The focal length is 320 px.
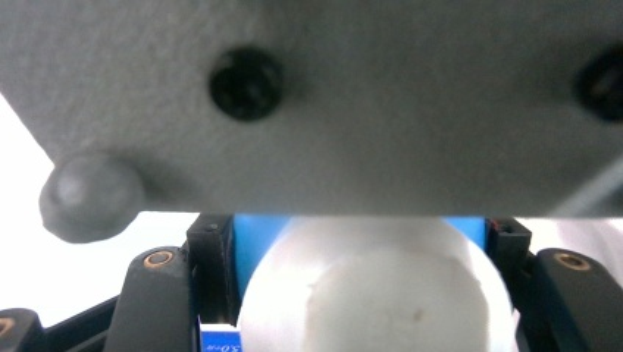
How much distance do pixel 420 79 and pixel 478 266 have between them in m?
0.04

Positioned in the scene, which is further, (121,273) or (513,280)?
(121,273)

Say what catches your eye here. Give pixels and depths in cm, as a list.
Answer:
- white cap (368, 292): 5.8 cm

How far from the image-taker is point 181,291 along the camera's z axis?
6.3 cm

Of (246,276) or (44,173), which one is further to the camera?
(44,173)

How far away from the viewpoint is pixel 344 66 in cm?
4.0

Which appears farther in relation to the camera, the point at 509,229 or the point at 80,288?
the point at 80,288

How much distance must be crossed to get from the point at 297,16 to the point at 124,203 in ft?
0.11

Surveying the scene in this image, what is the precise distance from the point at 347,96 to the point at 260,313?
0.152 feet

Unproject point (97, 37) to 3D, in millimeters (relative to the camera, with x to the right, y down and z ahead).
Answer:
(-26, -17, 38)

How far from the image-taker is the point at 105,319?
0.220 ft

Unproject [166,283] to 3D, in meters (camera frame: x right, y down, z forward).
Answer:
(-0.029, 0.022, 0.064)

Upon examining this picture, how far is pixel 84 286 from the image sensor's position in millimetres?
334

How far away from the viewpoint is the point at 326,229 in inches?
2.39

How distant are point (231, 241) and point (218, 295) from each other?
0.01m

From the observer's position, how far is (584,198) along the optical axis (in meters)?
0.05

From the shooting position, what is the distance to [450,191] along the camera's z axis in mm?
50

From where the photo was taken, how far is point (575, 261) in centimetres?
6.9
